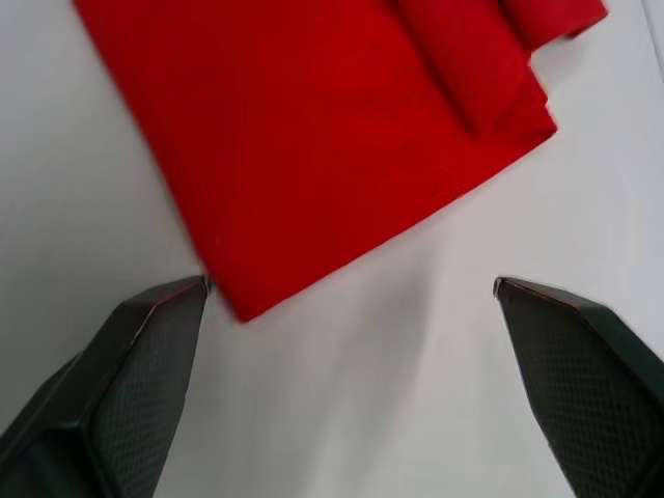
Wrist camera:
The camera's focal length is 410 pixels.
Pick the farther one: the spot at column 344, row 362 or the spot at column 620, row 322. Answer in a sentence.
From the camera's viewpoint, the farther of the spot at column 344, row 362 and the spot at column 620, row 322 is the spot at column 344, row 362.
How far would I have to move to get from the spot at column 344, row 362 to the spot at column 111, row 54 in a straight line? [cm] Answer in a sentence.
Measured in 3D, the distance from the spot at column 344, row 362 to the spot at column 111, row 54 is 9.9 centimeters.
Would you say the spot at column 123, row 211 or the spot at column 430, row 374 is farther from the camera? Answer in a sentence.
Measured from the camera, the farther of the spot at column 123, row 211 and the spot at column 430, row 374 is the spot at column 430, row 374.
Which is farther away in this picture, the spot at column 111, row 54 or the spot at column 495, row 19? Answer in a sentence.
Of the pair the spot at column 111, row 54 and the spot at column 495, row 19, the one farther out is the spot at column 495, row 19.
Give the depth of the spot at column 66, row 34 relative to the camera. [cm] Answer in a sentence.
Along the camera's viewing axis, the spot at column 66, row 34 is 9.5 centimeters out.
How far is the spot at column 66, row 34 located from the spot at column 123, row 211? [cm] Answer in a sentence.
distance from the spot at column 66, row 34 to the spot at column 123, row 211 is roughly 4.5 centimeters
